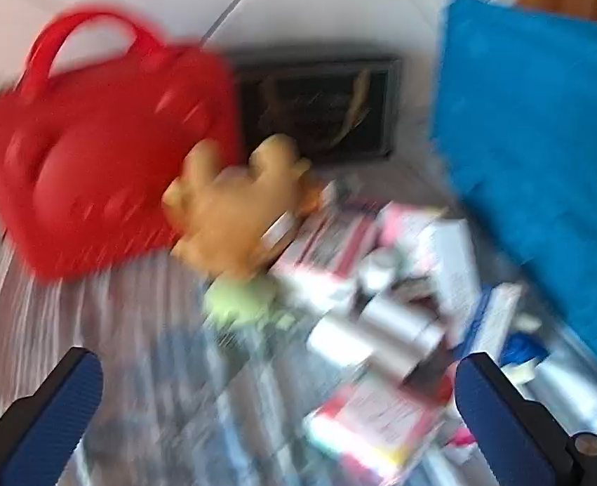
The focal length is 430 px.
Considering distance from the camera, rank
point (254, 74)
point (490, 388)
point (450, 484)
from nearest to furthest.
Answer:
point (490, 388), point (450, 484), point (254, 74)

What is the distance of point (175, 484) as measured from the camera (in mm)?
305

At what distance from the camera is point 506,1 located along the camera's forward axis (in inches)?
30.97

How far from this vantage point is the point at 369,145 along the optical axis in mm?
662

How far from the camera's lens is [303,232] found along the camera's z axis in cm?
47.4

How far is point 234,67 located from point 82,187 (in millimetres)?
275

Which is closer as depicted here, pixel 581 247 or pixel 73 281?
pixel 581 247

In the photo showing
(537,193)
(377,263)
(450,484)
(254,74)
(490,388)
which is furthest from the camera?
(254,74)

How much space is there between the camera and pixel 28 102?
336 mm

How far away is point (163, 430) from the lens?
342 millimetres

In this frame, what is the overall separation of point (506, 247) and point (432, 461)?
0.803ft

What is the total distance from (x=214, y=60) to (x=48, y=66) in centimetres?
17.4

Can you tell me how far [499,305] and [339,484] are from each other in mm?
219

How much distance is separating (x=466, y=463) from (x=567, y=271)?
195 mm

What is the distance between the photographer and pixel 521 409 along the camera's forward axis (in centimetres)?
8.1

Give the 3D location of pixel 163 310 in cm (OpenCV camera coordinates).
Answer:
(-14.5, 7.4, 44.7)

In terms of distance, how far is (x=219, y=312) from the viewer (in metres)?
0.408

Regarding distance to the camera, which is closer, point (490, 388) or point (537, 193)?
point (490, 388)

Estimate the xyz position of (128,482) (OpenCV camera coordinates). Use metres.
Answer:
(-0.139, 0.202, 0.301)

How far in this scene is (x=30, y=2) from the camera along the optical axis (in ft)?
1.476

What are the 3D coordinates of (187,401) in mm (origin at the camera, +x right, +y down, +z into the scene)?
(-100, 145, 367)

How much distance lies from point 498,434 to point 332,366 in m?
0.325

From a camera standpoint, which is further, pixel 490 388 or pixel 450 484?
pixel 450 484
